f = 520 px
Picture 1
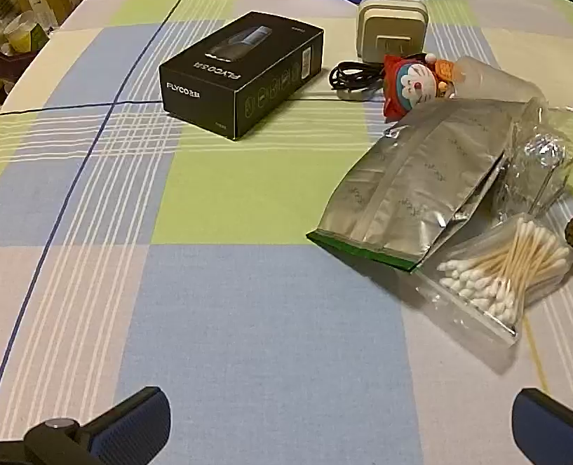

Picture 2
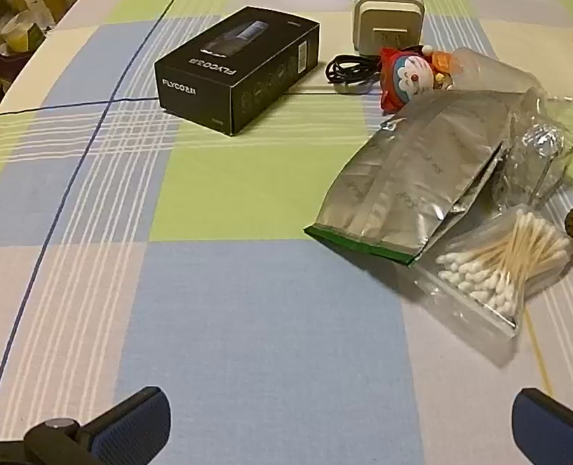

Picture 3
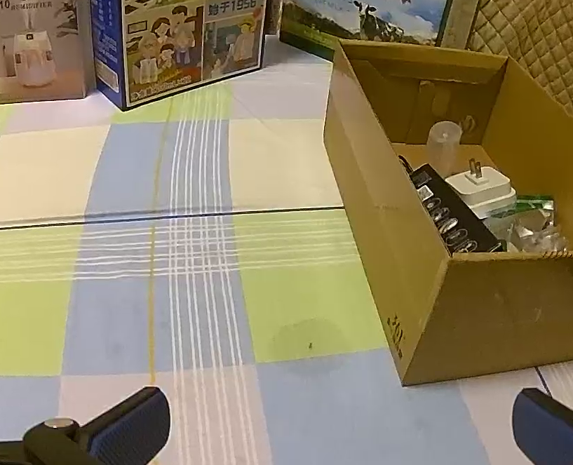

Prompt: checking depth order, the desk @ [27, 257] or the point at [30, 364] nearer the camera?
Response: Looks like the point at [30, 364].

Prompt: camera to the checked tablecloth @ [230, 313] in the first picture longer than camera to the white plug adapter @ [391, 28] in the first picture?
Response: nope

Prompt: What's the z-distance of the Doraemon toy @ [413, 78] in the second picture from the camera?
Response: It's 0.388 m away.

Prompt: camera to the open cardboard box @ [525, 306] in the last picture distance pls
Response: Depth: 0.320 m.

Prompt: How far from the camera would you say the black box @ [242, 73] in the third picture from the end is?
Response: Maybe 0.385 m.

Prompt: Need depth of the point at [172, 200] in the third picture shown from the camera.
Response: 0.512 m.

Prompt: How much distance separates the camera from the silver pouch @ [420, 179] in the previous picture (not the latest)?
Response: It's roughly 0.287 m from the lens.

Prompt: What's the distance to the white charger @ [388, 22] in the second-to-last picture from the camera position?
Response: The depth is 0.438 m.

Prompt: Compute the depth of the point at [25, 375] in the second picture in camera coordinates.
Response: Roughly 0.255 m.

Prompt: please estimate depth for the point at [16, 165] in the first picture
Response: 0.390 m, roughly.

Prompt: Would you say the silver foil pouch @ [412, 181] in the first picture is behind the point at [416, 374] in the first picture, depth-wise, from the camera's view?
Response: yep

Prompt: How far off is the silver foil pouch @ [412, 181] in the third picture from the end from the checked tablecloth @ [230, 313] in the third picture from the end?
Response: I'd say 0.126 m.

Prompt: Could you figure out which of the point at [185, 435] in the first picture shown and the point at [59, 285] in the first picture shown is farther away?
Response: I think the point at [59, 285] in the first picture shown.

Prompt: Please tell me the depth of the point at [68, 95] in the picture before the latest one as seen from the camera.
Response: I'd estimate 0.457 m.

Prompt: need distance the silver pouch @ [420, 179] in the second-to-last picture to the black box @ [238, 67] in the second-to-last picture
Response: 0.175 m or so.

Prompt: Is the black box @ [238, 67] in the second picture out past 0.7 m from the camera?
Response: nope

